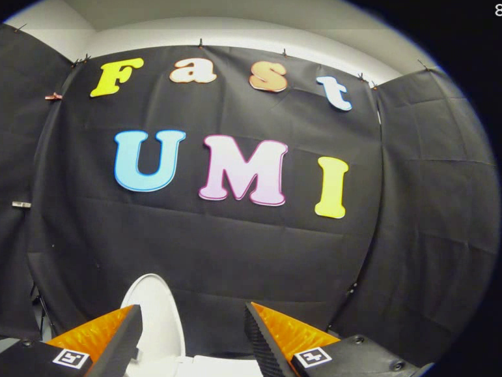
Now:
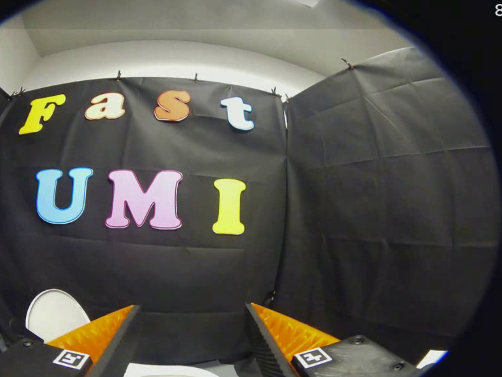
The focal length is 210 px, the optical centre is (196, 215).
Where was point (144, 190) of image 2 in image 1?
[245, 159]
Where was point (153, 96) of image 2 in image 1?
[246, 65]
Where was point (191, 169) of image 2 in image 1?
[295, 142]
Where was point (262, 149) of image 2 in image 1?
[361, 132]
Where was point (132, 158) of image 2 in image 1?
[230, 125]
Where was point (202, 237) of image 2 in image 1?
[302, 217]
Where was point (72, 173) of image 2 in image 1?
[160, 135]
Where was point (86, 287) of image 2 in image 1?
[167, 266]
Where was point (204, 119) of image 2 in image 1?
[303, 94]
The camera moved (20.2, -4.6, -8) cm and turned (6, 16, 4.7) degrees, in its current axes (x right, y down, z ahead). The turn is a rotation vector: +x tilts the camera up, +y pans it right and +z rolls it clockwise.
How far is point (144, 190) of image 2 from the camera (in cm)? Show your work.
In image 1: (245, 159)
Lens distortion: too large to triangulate
Depth ≈ 98.2 cm
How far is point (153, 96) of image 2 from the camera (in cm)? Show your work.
In image 1: (246, 65)
Lens distortion: too large to triangulate
Depth ≈ 101.6 cm
